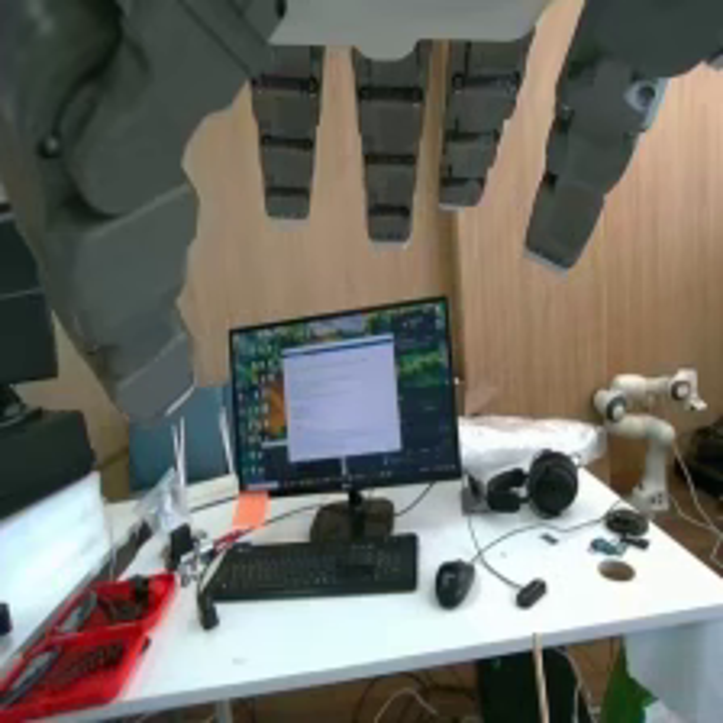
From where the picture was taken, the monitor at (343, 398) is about 1.1 m away.
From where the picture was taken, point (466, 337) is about 2.6 m away.
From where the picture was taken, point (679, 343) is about 2.8 m away.
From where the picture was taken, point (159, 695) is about 0.7 m away.
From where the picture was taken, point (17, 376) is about 1.1 m away.
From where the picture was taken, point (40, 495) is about 1.1 m away.
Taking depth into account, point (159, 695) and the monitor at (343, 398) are 0.6 m apart.
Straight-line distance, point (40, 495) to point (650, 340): 3.1 m.
